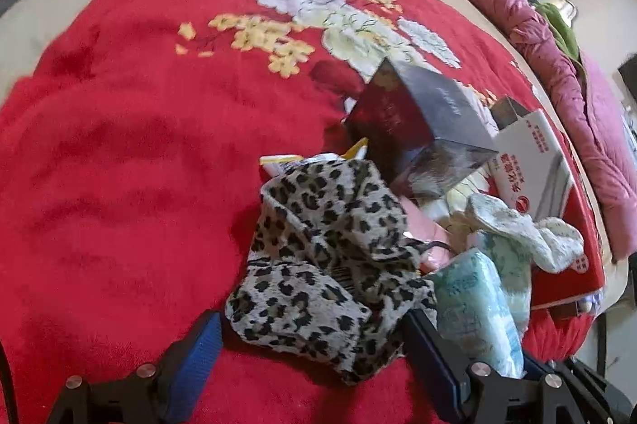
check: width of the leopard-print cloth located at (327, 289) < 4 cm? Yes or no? No.
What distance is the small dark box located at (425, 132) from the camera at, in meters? 0.135
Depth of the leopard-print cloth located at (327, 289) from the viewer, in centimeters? 10.8
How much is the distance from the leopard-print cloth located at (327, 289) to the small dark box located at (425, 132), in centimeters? 9.9
